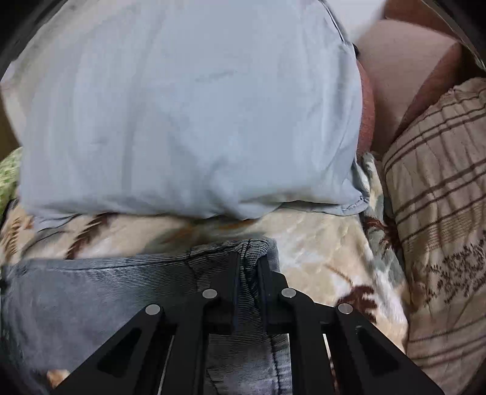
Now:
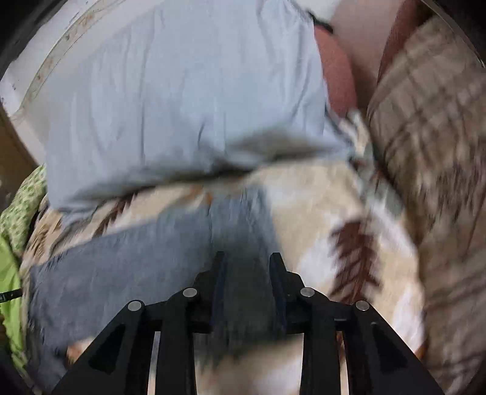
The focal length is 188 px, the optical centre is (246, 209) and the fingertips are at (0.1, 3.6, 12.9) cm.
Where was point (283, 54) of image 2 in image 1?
[322, 82]
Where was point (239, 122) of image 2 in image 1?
[258, 171]
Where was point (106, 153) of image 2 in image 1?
[84, 167]
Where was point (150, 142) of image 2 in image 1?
[138, 166]
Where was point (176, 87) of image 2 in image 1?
[182, 100]
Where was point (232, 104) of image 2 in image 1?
[254, 146]
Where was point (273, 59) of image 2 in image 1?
[311, 88]
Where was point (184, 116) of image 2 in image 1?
[187, 144]
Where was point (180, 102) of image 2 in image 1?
[184, 123]
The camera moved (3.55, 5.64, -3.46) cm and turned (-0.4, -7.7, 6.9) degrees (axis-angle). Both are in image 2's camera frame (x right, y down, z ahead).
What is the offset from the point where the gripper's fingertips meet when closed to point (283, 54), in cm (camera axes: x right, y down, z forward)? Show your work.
Match in image 1: (322, 82)
Lens distortion: large, but it mostly cancels out here
With the camera's turn undone = (322, 82) rotated by (0.4, 7.7, -6.9) degrees = (336, 62)
Disparity in x = 336 - 283 = 53 px
Pixels from centre = 336 - 246 = 90 px
Depth = (focal length * move right - pixels from centre * move ahead) / disparity = (188 * 3.55 - 90 * (-3.46)) / 53 = (667.4 - (-311.4)) / 53 = 978.8 / 53 = 18.5 cm
Right of the camera ≈ 5.1 cm
Down from the camera ≈ -20.7 cm
From the fingertips = (right, down, depth) - fingertips = (5.1, -20.7, 18.5) - (0.1, 3.6, 12.9) = (5.0, -24.3, 5.6) cm
Between the fingers? no
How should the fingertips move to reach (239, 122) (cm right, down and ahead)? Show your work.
Match in image 1: (258, 171)
Lens distortion: too large to triangulate
Estimated depth ≈ 18.9 cm
Right of the camera ≈ -0.7 cm
Down from the camera ≈ -9.4 cm
From the fingertips = (right, down, depth) - fingertips = (-0.7, -9.4, 18.9) - (0.1, 3.6, 12.9) = (-0.8, -13.0, 6.0) cm
Between the fingers? no
